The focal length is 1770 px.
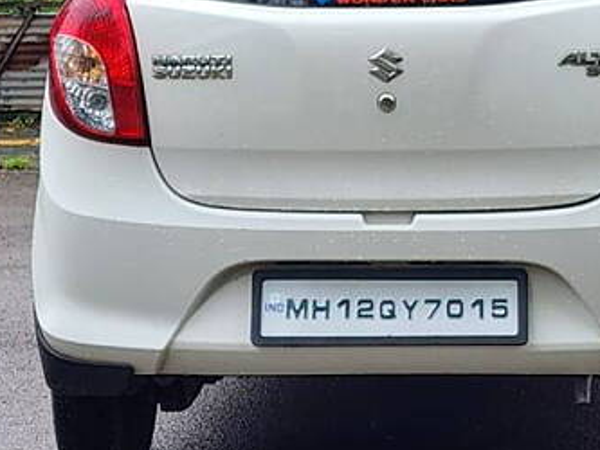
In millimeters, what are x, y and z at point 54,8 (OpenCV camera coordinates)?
(-1940, -1722, 14149)

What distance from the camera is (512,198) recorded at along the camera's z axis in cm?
366

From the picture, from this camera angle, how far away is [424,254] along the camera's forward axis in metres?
3.66

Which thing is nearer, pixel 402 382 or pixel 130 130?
pixel 130 130

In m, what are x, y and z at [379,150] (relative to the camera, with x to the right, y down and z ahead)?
(0.16, -0.16, 3.69)

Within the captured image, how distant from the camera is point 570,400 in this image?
5230 mm

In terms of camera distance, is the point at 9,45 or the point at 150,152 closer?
the point at 150,152

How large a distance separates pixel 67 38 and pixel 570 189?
1127mm

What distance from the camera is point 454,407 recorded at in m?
5.16

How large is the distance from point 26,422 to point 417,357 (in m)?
1.81

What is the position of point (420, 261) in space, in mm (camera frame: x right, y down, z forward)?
(250, 77, 3667)

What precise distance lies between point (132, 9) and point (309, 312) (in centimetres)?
74

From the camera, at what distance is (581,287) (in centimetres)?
365

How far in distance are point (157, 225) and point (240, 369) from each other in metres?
0.35

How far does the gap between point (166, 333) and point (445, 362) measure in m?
0.59

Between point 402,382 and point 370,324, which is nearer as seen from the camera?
point 370,324

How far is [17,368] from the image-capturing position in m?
5.85

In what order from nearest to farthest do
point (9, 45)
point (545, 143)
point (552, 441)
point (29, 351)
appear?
point (545, 143)
point (552, 441)
point (29, 351)
point (9, 45)

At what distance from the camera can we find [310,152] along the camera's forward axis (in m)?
3.69

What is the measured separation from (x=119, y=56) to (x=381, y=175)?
61 cm

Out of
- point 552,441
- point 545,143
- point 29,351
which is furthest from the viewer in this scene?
point 29,351

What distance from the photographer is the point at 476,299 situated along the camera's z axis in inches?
145

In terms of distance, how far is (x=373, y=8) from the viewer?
12.2 ft
